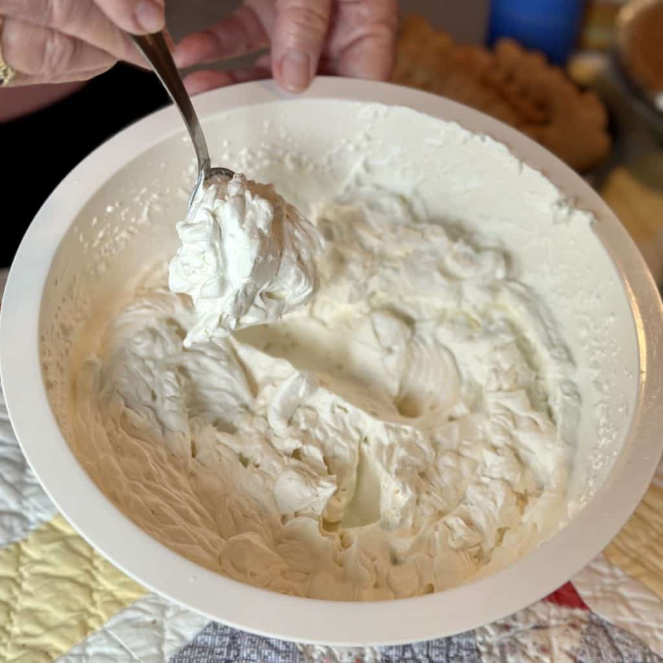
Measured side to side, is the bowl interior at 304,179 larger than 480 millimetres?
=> nope
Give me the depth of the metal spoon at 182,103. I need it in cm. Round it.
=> 39
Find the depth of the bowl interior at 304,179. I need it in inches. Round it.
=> 18
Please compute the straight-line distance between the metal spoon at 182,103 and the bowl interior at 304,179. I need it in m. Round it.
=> 0.09
